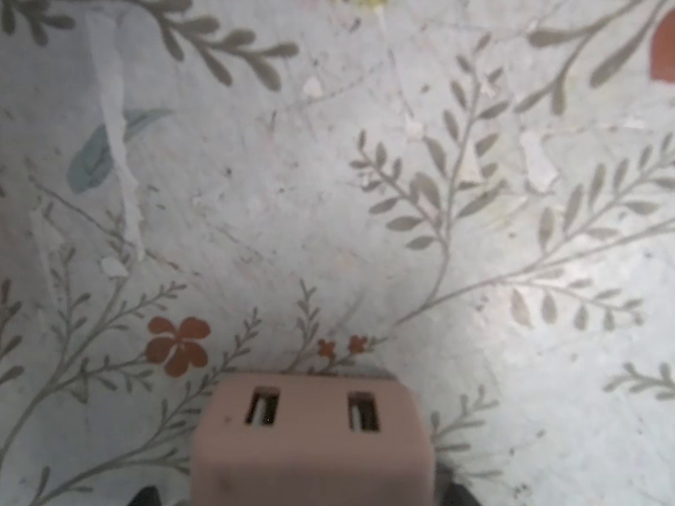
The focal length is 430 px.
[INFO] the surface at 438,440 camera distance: 0.094 m
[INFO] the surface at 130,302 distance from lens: 0.086 m
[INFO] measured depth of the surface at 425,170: 0.081 m
